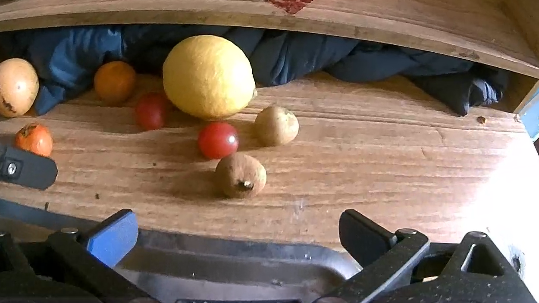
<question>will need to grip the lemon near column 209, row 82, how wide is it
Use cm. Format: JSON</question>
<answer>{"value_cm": 5.9}</answer>
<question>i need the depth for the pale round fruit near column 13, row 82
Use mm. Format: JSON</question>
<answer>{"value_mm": 196}</answer>
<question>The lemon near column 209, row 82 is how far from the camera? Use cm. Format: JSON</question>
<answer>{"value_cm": 19.5}</answer>
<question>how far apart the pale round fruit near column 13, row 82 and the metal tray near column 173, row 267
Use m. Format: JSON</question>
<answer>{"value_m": 0.177}</answer>
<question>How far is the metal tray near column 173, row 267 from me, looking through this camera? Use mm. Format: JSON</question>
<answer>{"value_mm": 160}</answer>
